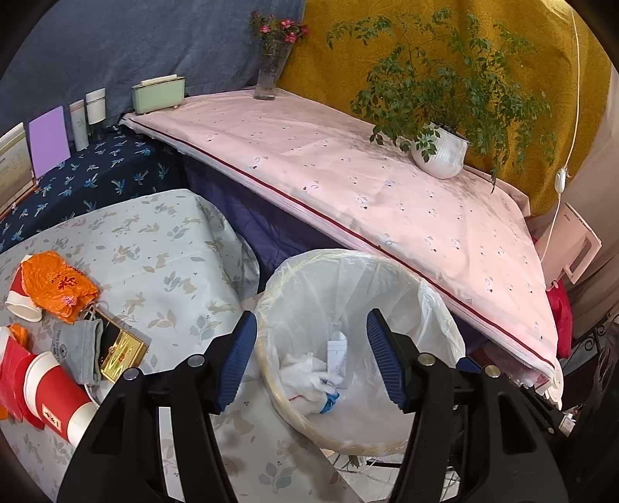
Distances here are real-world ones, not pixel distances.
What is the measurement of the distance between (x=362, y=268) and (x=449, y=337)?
152mm

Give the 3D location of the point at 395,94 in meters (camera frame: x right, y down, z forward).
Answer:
(0.202, -0.374, 0.455)

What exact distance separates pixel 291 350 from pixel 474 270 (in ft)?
1.091

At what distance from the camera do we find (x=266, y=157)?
0.386m

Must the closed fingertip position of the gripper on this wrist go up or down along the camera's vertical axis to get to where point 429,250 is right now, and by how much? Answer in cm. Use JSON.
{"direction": "up", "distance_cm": 3.5}

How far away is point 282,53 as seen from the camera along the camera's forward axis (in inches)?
29.06

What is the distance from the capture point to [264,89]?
32.48 inches

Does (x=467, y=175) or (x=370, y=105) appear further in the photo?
(x=467, y=175)

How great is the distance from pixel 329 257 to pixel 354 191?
0.144m

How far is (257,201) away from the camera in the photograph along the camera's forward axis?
60.3 cm

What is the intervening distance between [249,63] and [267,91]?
0.222 meters

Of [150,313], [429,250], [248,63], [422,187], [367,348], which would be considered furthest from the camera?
[248,63]

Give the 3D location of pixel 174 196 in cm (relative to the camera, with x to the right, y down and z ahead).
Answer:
(-23.0, -9.3, 34.8)

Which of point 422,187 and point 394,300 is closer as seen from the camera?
point 394,300

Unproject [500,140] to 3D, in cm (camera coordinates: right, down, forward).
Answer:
(44.0, -25.7, 37.3)

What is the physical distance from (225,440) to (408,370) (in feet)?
0.552

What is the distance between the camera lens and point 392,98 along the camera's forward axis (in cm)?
46.7

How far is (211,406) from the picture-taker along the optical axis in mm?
61

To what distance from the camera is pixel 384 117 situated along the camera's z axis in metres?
0.494

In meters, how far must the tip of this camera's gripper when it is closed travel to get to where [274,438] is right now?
0.124

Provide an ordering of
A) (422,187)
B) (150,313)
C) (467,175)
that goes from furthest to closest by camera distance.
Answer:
(467,175), (422,187), (150,313)

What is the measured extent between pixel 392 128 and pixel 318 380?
0.579 metres

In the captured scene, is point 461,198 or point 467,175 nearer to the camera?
point 461,198

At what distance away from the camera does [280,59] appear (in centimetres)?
76.0

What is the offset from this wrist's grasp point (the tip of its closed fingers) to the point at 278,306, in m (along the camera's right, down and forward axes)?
(-0.034, 0.025, 0.121)

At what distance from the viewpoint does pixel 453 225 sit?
1.304 feet

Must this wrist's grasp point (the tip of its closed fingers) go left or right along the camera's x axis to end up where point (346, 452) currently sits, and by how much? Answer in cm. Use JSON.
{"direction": "right", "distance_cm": 3.0}
